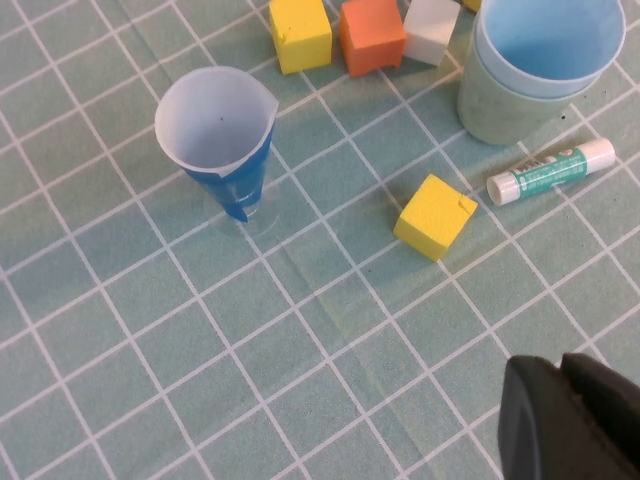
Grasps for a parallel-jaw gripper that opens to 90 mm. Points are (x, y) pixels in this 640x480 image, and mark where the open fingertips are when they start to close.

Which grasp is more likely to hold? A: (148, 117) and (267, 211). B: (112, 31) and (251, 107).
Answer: A

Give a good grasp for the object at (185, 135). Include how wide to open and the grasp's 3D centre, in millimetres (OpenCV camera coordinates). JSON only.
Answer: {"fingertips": [[147, 165], [300, 121]], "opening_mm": 81, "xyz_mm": [-50, -54, 312]}

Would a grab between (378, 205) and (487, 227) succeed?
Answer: Yes

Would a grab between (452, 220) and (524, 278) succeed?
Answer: No

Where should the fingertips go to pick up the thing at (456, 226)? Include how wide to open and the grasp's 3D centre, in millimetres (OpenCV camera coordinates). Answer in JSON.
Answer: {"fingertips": [[392, 199], [467, 249]], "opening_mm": 58, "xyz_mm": [70, -15, 395]}

